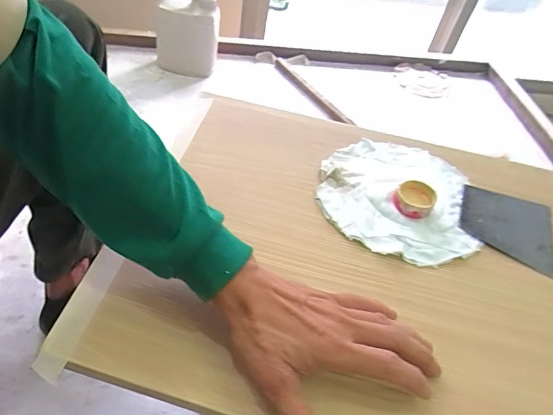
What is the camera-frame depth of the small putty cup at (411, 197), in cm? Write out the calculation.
Opposite edges: (392, 198), (437, 198)
Real span parallel to the image plane ≈ 4.8 cm
Apparent span = 437 - 392 = 45 px
Focal length ≈ 430 px
Depth = focal length * real span / apparent span = 430 * 4.8 / 45 = 45.9 cm
